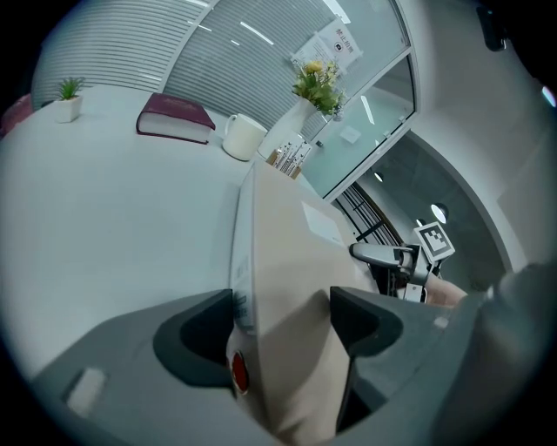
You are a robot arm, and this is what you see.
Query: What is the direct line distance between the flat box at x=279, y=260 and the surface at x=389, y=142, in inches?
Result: 79.8 in.
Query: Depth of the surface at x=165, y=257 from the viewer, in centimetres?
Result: 9.1 cm.
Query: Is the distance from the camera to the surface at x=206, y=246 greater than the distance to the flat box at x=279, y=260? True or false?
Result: True.
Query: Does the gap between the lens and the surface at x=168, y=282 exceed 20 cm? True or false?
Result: False.
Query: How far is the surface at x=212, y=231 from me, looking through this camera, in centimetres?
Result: 13.9 cm.
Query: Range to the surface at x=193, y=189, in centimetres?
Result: 15.6 cm.
